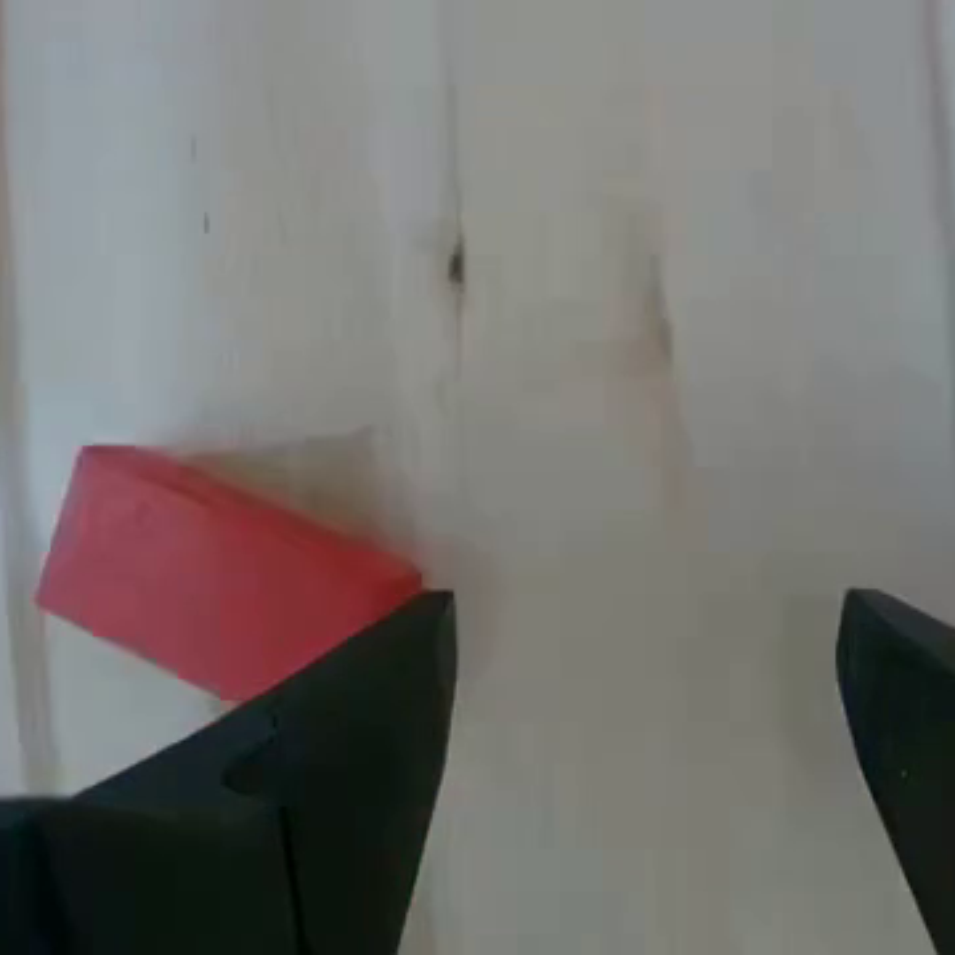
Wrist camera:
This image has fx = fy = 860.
how much left or right till im lined up with the small red bar block located at x=197, y=574
Give it in millimeters. Answer in JSON. Use signs: + is left.
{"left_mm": 71}

What is the depth gap between the gripper fingertips and the small red bar block located at x=197, y=574, along the approach direction only? Give it in millimeters. Answer in JSON.
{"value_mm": 27}

